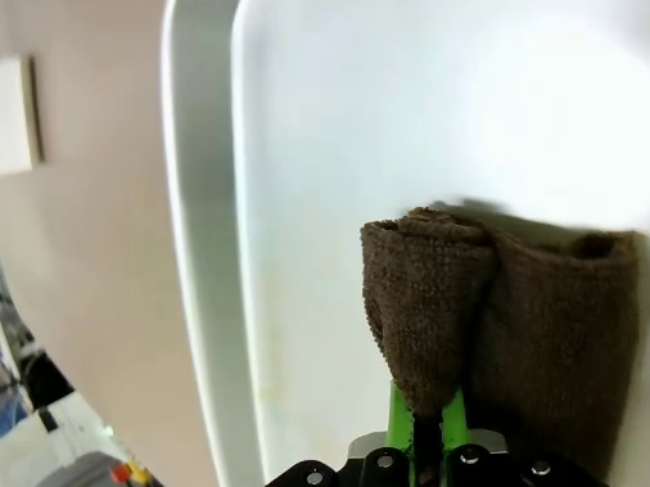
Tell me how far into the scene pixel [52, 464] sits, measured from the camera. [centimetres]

66.8 centimeters

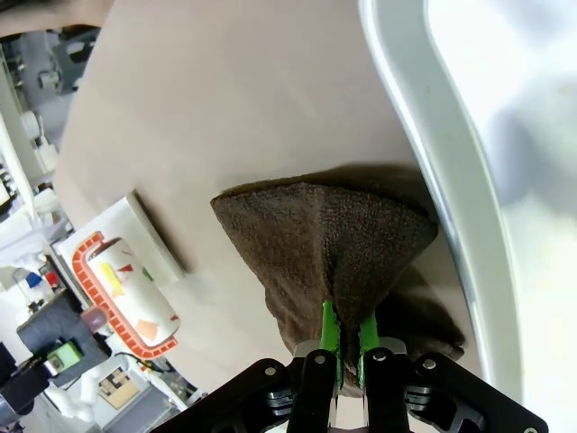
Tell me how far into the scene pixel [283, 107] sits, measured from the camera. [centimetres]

15.5 centimeters

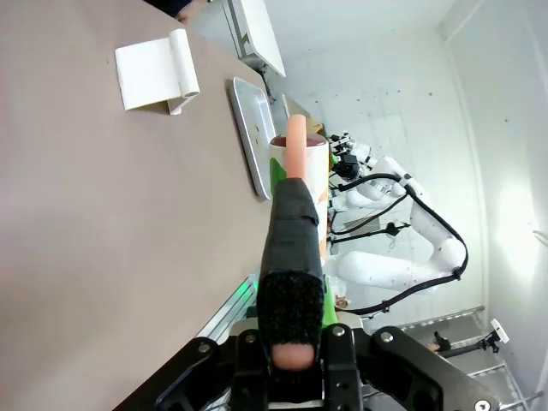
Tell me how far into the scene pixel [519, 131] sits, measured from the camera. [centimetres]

211.5 centimeters

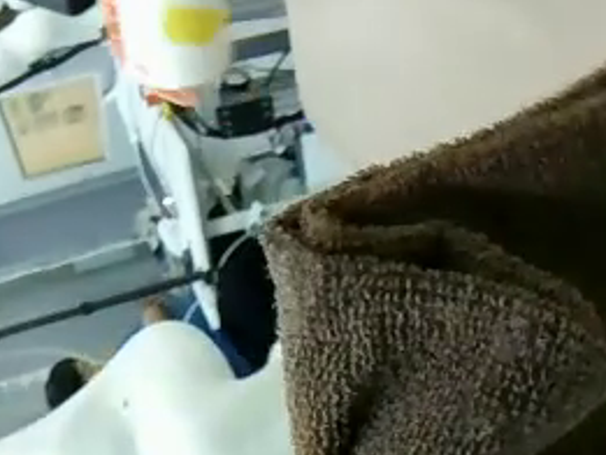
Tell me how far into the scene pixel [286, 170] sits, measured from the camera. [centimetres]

240.6 centimeters

